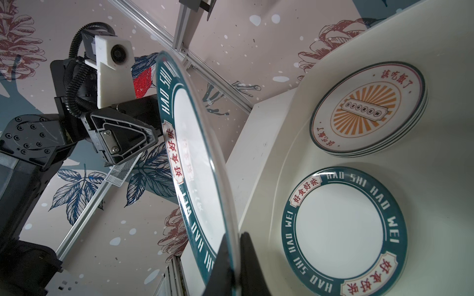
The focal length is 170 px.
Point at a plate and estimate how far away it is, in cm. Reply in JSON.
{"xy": [344, 228], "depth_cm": 25.2}
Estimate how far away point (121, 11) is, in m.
0.635
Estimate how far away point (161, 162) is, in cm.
70.3
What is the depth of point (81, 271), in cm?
59.0
